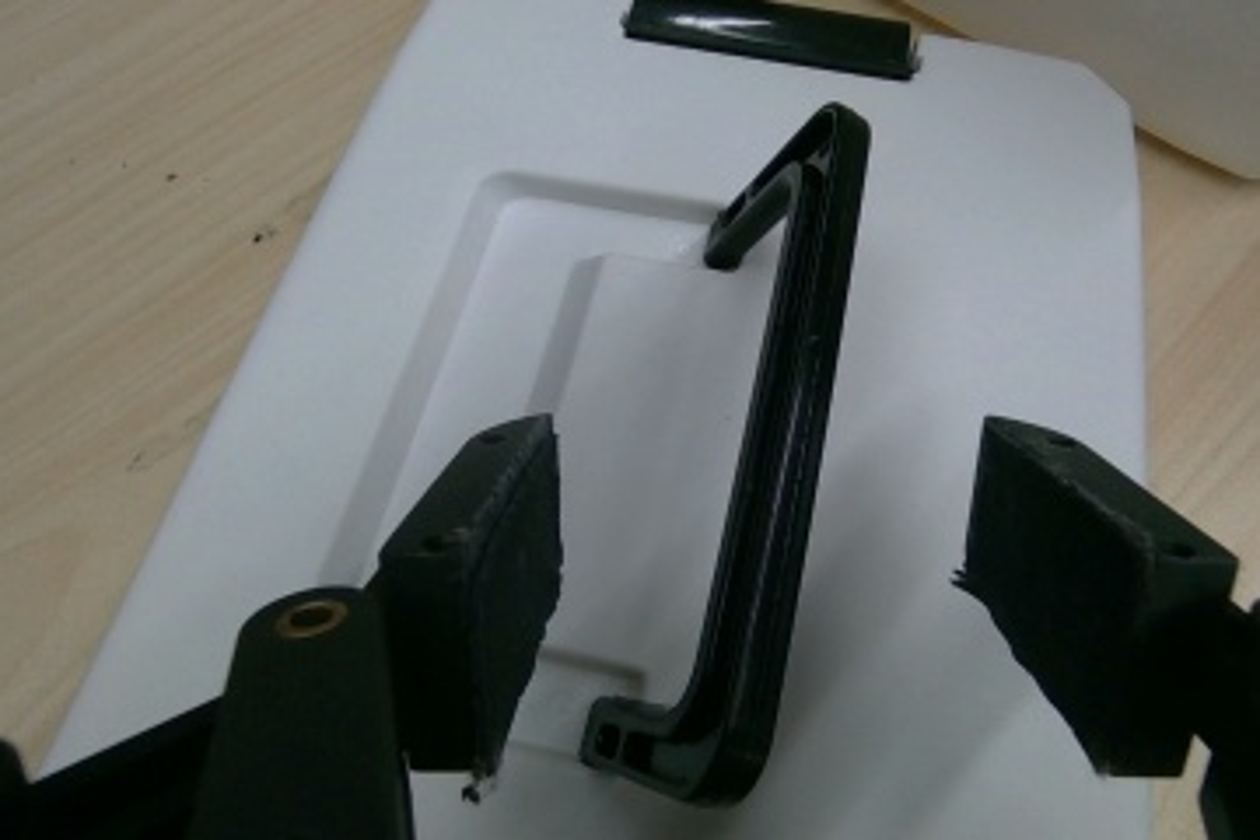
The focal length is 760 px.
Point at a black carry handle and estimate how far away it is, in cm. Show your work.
Pixel: (691, 747)
Edges: (664, 792), (837, 106)
Size in pixels = √((837 - 664)² + (792 - 106)²) = 707 px
True size ≈ 9.3 cm
Distance from the camera = focal length · true size / size in pixels = 760 · 9.3 / 707 = 10.0 cm
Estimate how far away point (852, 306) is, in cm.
16.0
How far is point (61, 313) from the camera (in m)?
0.19
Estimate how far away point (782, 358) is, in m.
0.10
